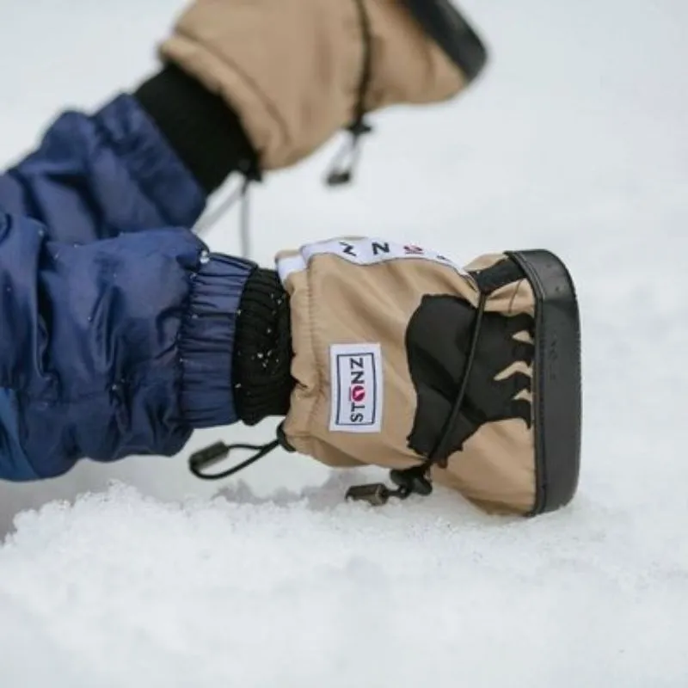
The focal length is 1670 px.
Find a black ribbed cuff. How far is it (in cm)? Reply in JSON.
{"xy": [263, 349], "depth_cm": 83.0}
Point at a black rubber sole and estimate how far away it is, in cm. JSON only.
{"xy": [555, 379], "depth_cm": 82.8}
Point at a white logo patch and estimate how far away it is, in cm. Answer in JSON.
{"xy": [361, 255], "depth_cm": 84.6}
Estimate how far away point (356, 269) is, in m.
0.838
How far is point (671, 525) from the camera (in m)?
0.845
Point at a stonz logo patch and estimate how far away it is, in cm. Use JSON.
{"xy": [356, 388], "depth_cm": 82.2}
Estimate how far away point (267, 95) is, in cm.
95.7
